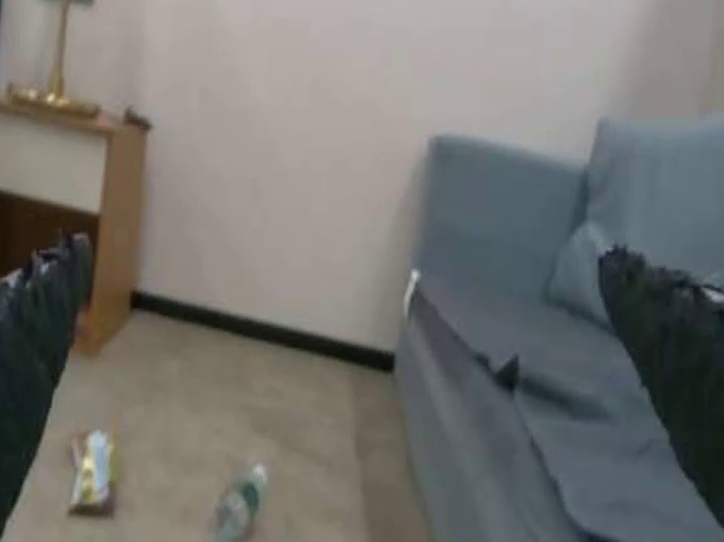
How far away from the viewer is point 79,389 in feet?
4.343

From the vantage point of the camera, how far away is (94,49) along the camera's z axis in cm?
176.0

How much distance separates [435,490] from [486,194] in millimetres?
821

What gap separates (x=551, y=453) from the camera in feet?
2.381

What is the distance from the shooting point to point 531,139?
6.209 ft

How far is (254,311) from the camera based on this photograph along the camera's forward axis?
188.7 cm

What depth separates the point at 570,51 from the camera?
1864mm

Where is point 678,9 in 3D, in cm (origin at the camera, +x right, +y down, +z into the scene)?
(90.9, -57.2, 186.5)

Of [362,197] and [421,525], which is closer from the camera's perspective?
[421,525]

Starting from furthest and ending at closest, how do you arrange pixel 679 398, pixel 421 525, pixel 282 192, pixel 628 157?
1. pixel 282 192
2. pixel 628 157
3. pixel 421 525
4. pixel 679 398

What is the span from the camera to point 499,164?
5.724 feet

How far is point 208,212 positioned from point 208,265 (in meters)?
0.126

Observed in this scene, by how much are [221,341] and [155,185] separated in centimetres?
41.5

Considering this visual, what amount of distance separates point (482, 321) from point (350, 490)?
377 mm

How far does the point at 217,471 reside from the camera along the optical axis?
1.201 m

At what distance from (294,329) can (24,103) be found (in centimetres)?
91.5

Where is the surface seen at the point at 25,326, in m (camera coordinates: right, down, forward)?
(-0.049, 0.006, 0.083)

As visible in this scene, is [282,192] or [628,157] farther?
[282,192]

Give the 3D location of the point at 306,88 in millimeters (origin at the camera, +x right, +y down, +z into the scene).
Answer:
(-173, -416, 1829)

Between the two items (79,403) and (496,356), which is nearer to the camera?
(496,356)

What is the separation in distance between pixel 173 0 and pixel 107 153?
533 mm

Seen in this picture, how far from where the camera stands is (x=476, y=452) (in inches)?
34.75

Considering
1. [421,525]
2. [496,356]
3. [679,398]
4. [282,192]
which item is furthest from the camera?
[282,192]
